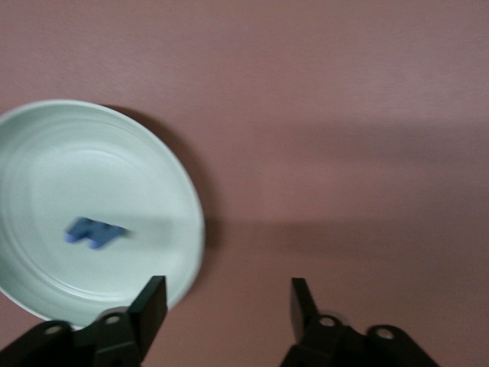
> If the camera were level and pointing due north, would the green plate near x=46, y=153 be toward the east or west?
west
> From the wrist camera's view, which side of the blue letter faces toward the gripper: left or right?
right
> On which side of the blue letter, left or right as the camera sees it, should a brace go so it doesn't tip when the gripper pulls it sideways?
right
